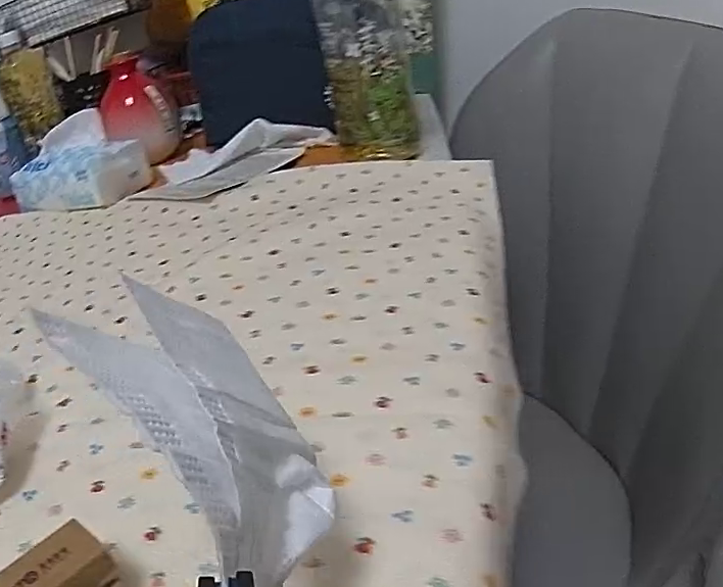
- Find the distance between point <22, 333> and the camera. Answer in cm. Digits only.
= 40.6
- Could you tell me how far apart point <246, 133> and point <560, 524> really are? Answer in cm. Digits only.
= 52.4
- If I'm looking through this camera, how far away is point <560, 524>? Answer in cm. Digits only.
= 58.0
- Give the depth of point <383, 180> relative to the camera. Answer in cm. Digits only.
= 56.5
- Identify whichever of point <18, 228> and point <11, 455> lies farther from the camera.
= point <18, 228>
- For this image, determine the depth of point <116, 201>. Answer in cm. Digits only.
= 62.2
